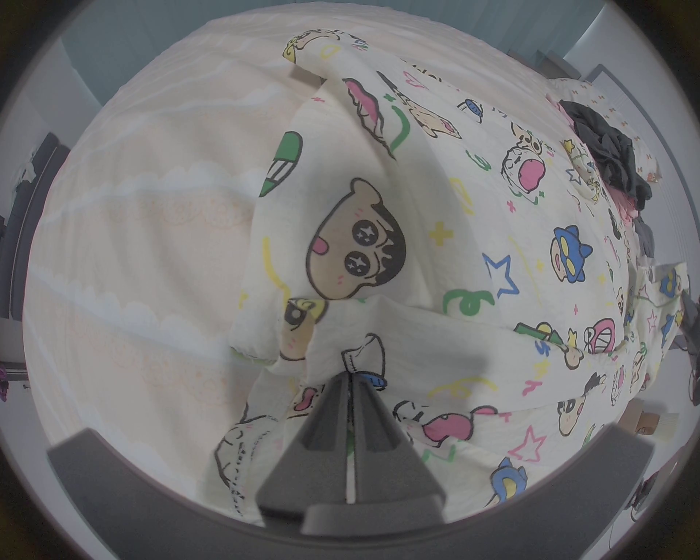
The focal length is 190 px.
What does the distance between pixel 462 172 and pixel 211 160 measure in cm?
14.3

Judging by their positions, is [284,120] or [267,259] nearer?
[267,259]

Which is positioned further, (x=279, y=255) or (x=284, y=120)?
(x=284, y=120)

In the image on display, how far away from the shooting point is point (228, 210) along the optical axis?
82mm

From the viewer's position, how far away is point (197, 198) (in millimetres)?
80

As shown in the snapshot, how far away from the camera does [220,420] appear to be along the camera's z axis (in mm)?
66

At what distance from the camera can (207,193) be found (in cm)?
8.1

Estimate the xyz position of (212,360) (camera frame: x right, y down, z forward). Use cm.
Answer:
(-6.3, 3.7, 7.1)

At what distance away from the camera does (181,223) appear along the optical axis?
0.077 m

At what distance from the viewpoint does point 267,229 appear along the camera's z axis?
7.4 cm

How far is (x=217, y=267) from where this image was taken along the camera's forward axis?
78mm

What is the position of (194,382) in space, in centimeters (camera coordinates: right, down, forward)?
(-7.4, 4.9, 6.7)

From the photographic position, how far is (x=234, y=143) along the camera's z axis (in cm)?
8.7

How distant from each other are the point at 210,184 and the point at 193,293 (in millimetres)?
59

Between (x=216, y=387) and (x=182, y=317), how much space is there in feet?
0.122

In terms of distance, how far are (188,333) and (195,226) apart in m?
0.054

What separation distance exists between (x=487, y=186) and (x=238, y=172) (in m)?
0.138

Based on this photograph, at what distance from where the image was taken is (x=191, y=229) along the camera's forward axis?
78 millimetres

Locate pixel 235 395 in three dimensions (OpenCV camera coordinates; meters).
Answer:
(-0.051, 0.051, 0.068)

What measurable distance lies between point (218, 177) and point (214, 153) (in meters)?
0.021
